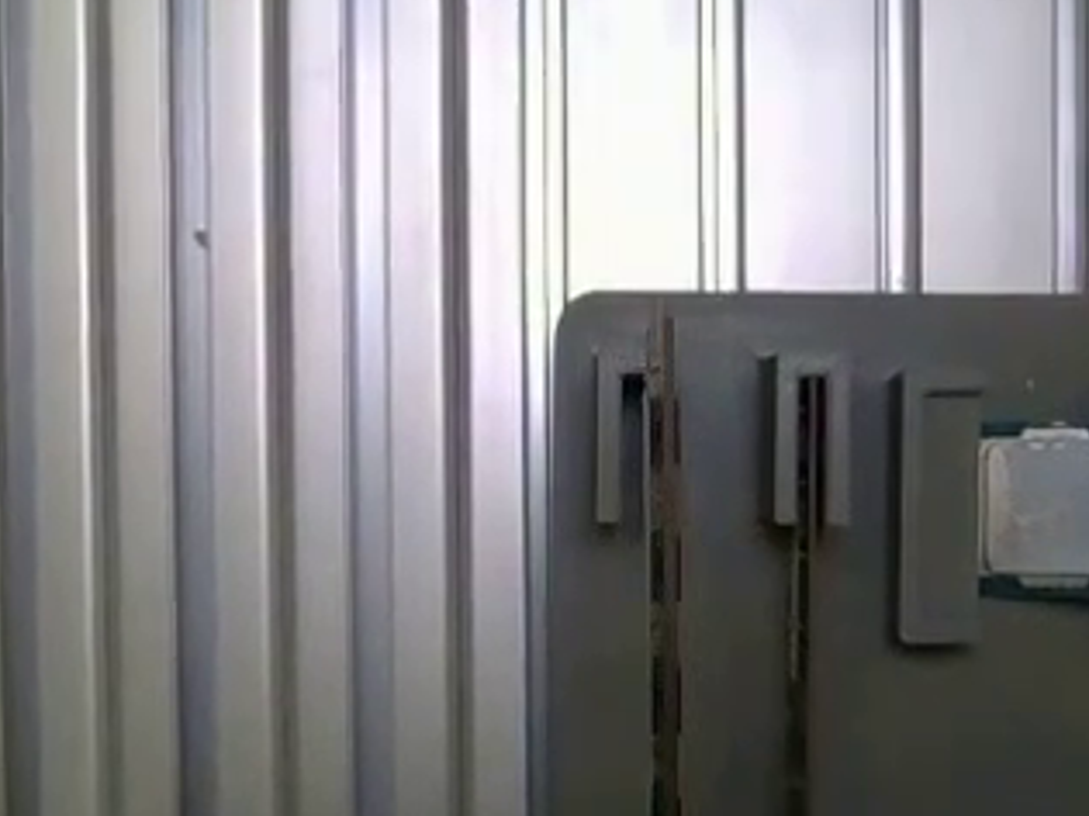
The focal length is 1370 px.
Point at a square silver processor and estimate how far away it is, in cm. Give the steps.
Location: (1059, 489)
Edges: (1061, 427), (1061, 589)
Apparent size = 589 - 427 = 162 px
True size: about 3.4 cm
Distance from the camera = focal length * true size / apparent size = 1370 * 3.4 / 162 = 28.8 cm
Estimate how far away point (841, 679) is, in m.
0.30
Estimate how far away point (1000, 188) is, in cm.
29.9
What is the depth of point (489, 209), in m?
0.30
